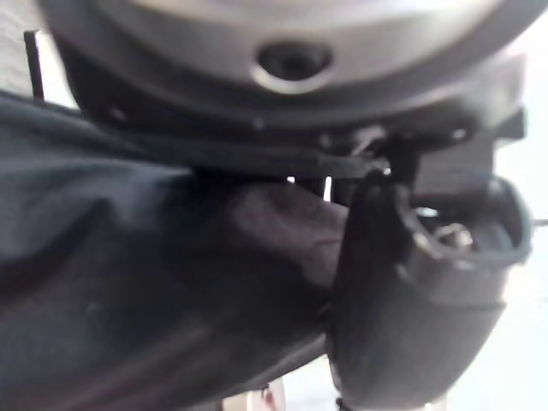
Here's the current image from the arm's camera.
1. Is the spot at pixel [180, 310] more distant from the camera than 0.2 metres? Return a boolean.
False
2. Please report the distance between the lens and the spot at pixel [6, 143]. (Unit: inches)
3.0 inches or so.
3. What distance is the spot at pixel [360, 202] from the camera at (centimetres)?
5.8 centimetres.
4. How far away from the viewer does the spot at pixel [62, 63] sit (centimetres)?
4.5 centimetres, roughly.
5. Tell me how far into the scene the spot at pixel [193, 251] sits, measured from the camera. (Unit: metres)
Depth: 0.083 metres.
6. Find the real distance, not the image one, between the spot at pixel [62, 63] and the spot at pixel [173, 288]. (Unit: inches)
It comes to 2.3 inches.
